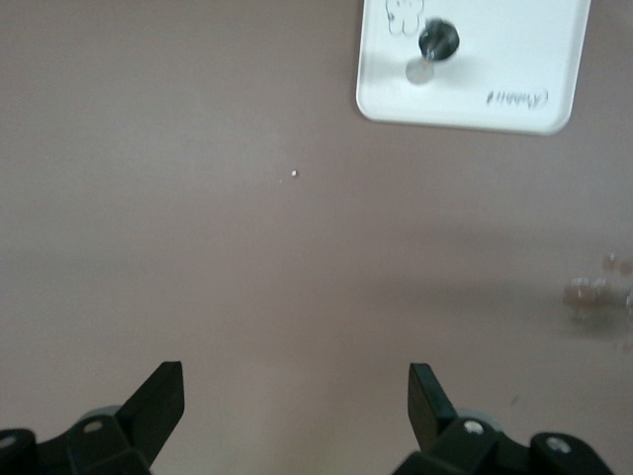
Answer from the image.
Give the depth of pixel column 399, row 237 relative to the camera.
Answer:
About 59.1 centimetres.
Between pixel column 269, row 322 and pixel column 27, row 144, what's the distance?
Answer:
About 47.3 centimetres.
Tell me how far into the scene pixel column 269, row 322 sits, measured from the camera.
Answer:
About 62.1 centimetres.
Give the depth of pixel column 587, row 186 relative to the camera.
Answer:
About 56.6 centimetres.
